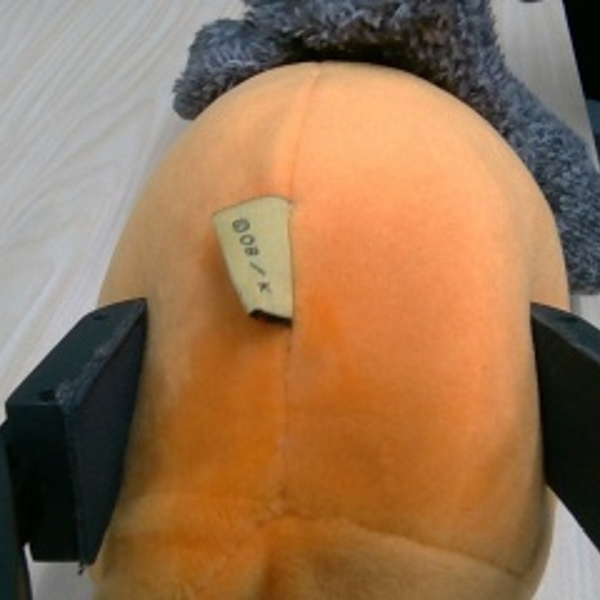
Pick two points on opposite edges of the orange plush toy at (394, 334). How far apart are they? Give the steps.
Physical span ~ 5.5 cm
Endpoints: (150, 327), (530, 338)
Apparent span = sqrt((530 - 150)**2 + (338 - 327)**2) = 380 px
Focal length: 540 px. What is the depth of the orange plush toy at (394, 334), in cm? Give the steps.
Distance = focal length * physical span / apparent span = 540 * 5.5 / 380 = 7.8 cm
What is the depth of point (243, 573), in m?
0.064
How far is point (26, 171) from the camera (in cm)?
26.1
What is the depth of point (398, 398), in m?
0.066
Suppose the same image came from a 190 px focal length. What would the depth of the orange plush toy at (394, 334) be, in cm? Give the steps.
Distance = focal length * physical span / apparent span = 190 * 5.5 / 380 = 2.8 cm
